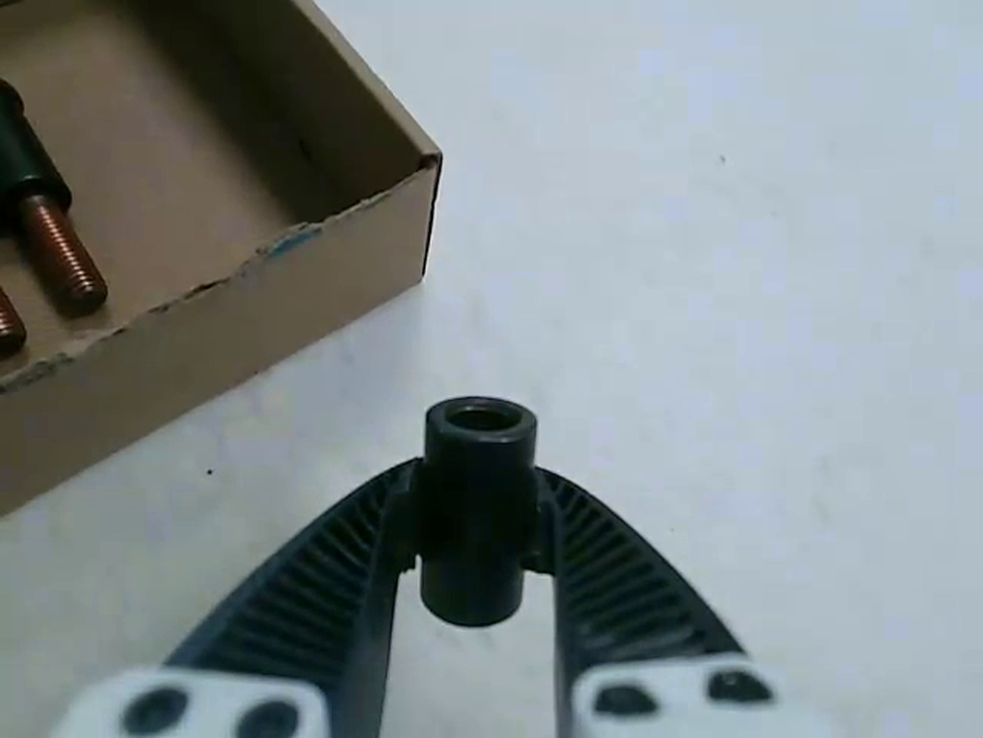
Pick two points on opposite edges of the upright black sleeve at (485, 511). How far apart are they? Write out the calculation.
Physical size: about 2.1 cm
Edges: (421, 511), (538, 511)
Size in the image = 538 - 421 = 117 px
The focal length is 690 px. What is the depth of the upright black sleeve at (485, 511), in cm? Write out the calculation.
Distance from the camera = focal length * physical size / size in the image = 690 * 2.1 / 117 = 12.4 cm
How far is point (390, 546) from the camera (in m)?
0.113
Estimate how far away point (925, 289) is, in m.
0.235
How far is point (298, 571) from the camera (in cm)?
10.0
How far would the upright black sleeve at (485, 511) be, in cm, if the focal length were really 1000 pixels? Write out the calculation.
Distance from the camera = focal length * physical size / size in the image = 1000 * 2.1 / 117 = 17.9 cm
